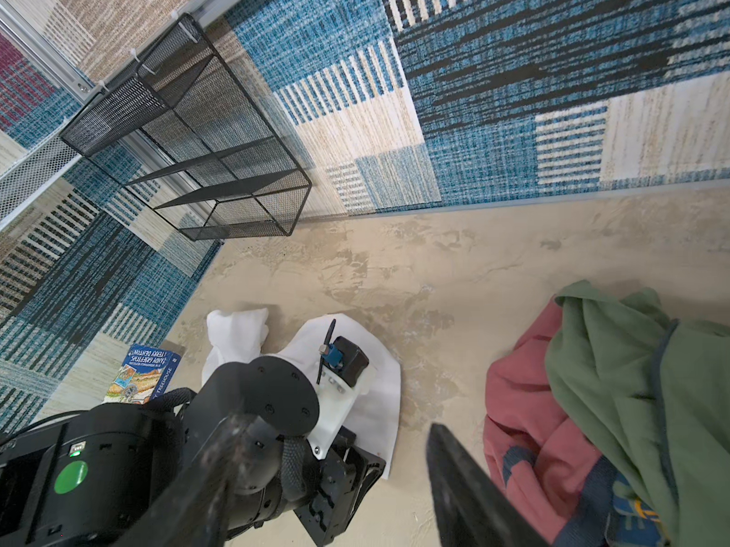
Prompt: i need the depth for the surface at column 330, row 170
Use cm. Round it.
Response: Roughly 58 centimeters.

Prompt: Quick one: how much further out is the surface at column 225, row 214 than the surface at column 666, row 167? Use cm. Round it.
Response: Roughly 35 centimeters.

Prompt: Distance between the surface at column 643, row 157 and the surface at column 9, row 263 please
Use cm. Round it.
Response: Roughly 101 centimeters.

Prompt: From the camera's point of view, is the surface at column 551, row 402 more than 58 centimeters away? Return a boolean.
Response: False

